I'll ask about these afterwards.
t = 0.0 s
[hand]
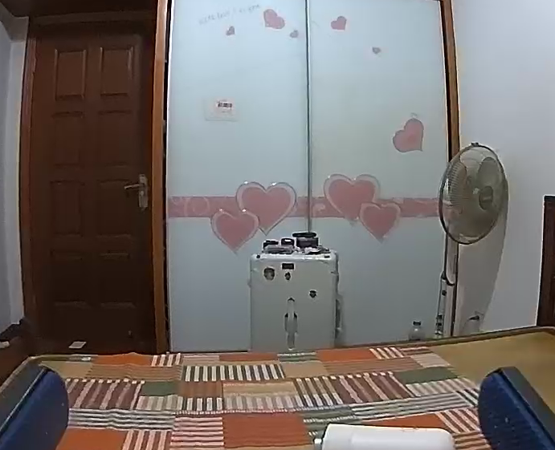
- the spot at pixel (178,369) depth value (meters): 1.40
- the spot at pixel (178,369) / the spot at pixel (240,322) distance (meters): 1.00
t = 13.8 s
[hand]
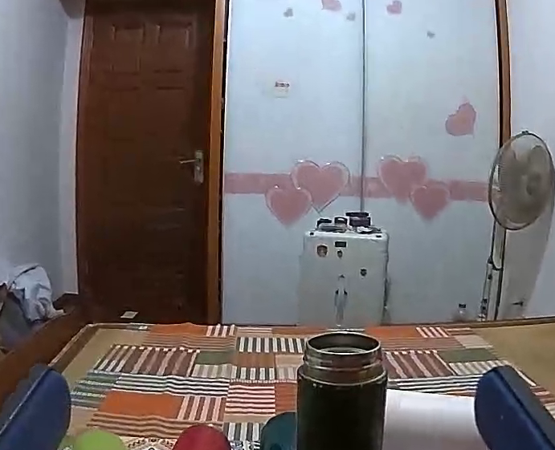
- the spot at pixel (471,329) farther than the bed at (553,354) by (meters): 0.29
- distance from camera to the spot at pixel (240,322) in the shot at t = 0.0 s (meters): 2.39
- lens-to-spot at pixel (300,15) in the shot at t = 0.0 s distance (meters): 2.37
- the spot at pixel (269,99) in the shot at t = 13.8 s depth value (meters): 2.39
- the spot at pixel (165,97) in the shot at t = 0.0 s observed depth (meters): 2.28
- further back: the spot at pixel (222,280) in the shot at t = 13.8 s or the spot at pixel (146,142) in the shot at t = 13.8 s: spot at pixel (146,142) in the shot at t = 13.8 s
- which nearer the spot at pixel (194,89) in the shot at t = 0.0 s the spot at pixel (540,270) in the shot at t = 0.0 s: spot at pixel (540,270) in the shot at t = 0.0 s
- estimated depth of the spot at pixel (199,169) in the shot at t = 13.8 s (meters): 2.98
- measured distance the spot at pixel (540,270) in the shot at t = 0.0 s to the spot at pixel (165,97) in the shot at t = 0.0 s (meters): 1.85
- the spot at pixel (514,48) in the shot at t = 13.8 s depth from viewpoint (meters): 2.32
